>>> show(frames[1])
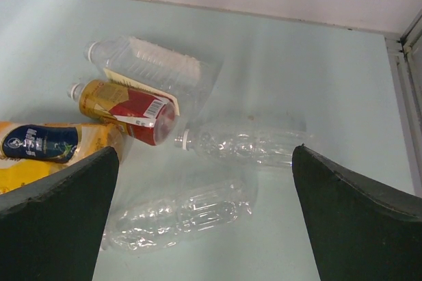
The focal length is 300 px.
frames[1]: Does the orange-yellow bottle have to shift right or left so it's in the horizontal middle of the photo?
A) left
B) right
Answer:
B) right
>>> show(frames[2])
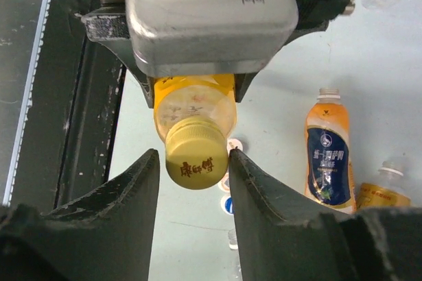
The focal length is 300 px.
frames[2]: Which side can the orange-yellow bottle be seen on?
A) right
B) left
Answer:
A) right
